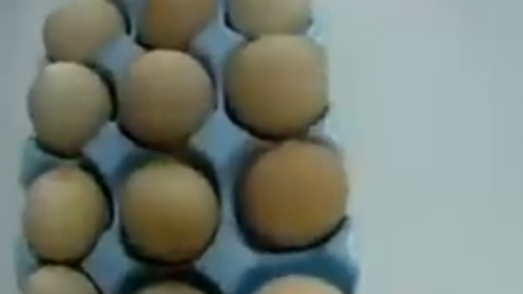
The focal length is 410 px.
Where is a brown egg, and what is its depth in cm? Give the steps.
Pixel: (167, 86)
Endpoints: (128, 132), (198, 62)
Span in the image = √((198 - 128)² + (132 - 62)²) = 99 px
Physical span ≈ 3.9 cm
Distance from the camera = focal length × physical span / span in the image = 410 × 3.9 / 99 = 16.2 cm
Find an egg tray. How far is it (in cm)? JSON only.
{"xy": [237, 267], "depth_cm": 13.8}
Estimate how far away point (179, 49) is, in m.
0.174
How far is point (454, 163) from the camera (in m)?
0.188
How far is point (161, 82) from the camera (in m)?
0.147
